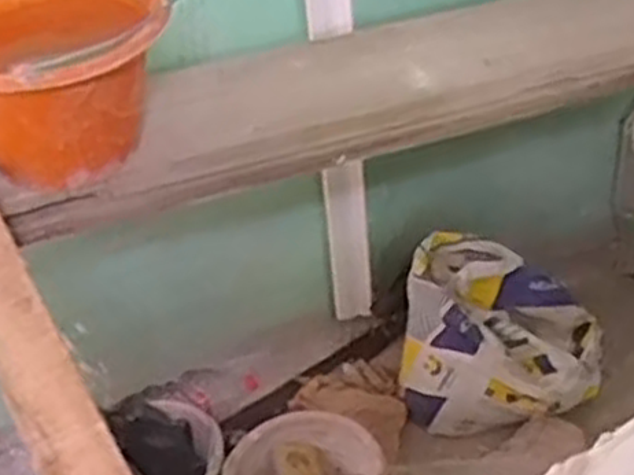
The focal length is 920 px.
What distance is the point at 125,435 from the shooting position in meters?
1.38

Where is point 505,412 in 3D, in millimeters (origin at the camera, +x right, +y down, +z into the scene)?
(328, 304, 1606)

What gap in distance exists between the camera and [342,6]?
139.7 centimetres

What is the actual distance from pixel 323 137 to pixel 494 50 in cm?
26.4

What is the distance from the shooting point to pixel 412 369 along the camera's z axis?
64.93 inches

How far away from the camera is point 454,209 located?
1982 millimetres

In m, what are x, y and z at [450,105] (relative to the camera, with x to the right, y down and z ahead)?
(0.156, -0.154, 1.063)

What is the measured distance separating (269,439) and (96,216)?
64.0 cm

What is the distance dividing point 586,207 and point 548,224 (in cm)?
8.9

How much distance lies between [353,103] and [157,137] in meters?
0.24

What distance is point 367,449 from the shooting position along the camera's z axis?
4.906 feet

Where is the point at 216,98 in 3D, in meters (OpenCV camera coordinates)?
(-0.118, -0.164, 1.085)

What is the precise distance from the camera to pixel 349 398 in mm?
1699

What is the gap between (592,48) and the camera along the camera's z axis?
1.29 metres

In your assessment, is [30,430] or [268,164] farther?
[268,164]

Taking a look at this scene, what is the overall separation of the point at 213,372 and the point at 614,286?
911 mm

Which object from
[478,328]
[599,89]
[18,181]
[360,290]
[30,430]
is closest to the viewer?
[30,430]

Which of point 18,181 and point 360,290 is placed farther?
point 360,290

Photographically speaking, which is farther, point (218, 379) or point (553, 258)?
point (553, 258)

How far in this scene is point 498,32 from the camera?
117.6 cm

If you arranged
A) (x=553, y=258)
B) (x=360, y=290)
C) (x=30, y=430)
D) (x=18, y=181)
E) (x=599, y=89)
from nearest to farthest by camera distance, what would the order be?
(x=30, y=430) < (x=18, y=181) < (x=599, y=89) < (x=360, y=290) < (x=553, y=258)

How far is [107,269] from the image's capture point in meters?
1.72

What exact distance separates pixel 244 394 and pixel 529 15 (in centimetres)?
94.7
